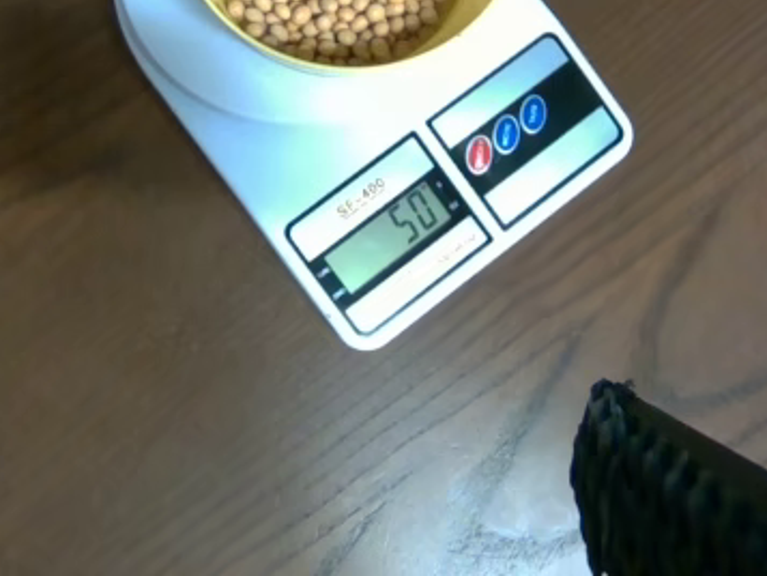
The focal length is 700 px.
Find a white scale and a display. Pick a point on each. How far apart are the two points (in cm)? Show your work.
White scale: at (396, 168), depth ≈ 28.3 cm
Display: at (400, 228), depth ≈ 28.2 cm
Gap across the image ≈ 2.4 cm
Depth gap = 28.3 - 28.2 = 0.1 cm
Distance = √(gap across the image² + depth gap²) = √(2.4² + 0.1²) = 2.4 cm
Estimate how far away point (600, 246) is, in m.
0.301
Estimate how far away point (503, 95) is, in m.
0.289
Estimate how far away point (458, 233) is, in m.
0.284
